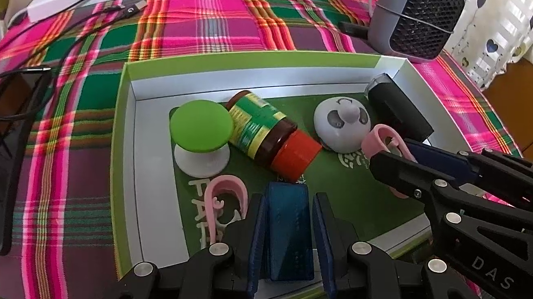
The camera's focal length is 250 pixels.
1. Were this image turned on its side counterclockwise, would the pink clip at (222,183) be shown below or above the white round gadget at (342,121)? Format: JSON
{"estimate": "below"}
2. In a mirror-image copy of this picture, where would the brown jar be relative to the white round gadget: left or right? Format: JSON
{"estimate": "right"}
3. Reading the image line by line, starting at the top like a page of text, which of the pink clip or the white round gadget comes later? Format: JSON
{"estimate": "the pink clip"}
